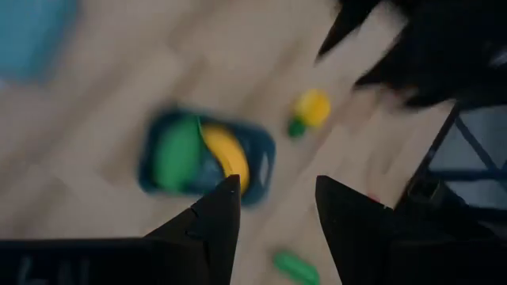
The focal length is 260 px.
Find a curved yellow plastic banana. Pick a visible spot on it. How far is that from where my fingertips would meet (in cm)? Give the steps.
Where the fingertips would meet: pixel (279, 190), depth ≈ 11.0 cm
Curved yellow plastic banana: pixel (223, 143), depth ≈ 32.3 cm
Forward = object depth − fingertip depth = 32.3 − 11.0 = 21.3 cm
Right of the fingertips ≈ -5.1 cm
Down from the fingertips ≈ -2.1 cm
Distance = √(forward² + right² + down²) = √(21.3² + (-5.1)² + (-2.1)²) = 22.0 cm
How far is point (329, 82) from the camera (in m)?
0.419
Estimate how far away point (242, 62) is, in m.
0.368
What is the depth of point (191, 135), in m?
0.301
